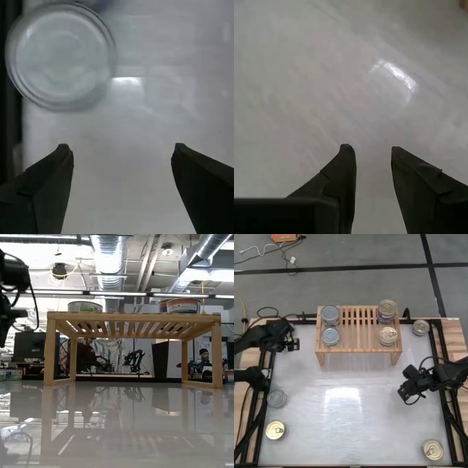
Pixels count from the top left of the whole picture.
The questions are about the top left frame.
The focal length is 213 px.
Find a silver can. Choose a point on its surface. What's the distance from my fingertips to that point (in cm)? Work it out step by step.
Where the fingertips would meet: pixel (121, 155), depth ≈ 11.0 cm
Silver can: pixel (62, 54), depth ≈ 19.2 cm
Forward = object depth − fingertip depth = 19.2 − 11.0 = 8.2 cm
Right of the fingertips ≈ -4.7 cm
Down from the fingertips ≈ -7.7 cm
Total distance = √(forward² + right² + down²) = √(8.2² + (-4.7)² + (-7.7)²) = 12.2 cm
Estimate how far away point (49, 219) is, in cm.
7.2
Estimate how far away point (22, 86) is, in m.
0.191
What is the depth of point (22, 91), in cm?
19.2
